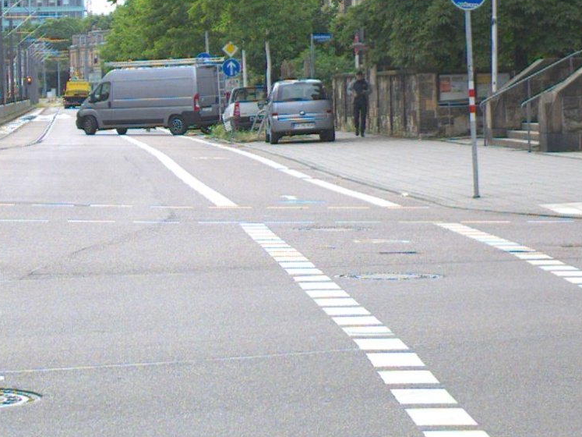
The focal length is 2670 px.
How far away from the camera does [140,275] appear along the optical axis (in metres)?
19.7

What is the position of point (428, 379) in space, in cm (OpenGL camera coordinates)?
(66, -76, -1285)

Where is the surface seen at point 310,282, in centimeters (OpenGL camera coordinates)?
(14, -44, -1894)

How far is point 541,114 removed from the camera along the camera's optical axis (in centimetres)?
5818

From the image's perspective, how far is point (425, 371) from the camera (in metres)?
13.2

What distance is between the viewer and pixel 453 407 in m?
11.9

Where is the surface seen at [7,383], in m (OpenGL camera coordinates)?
(-1.35, -0.78, -12.71)

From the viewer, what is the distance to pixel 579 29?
6590 centimetres

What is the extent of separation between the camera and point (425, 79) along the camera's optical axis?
7104 cm

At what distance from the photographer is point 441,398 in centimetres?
1214

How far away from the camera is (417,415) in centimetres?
1161

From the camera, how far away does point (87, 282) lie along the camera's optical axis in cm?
1902
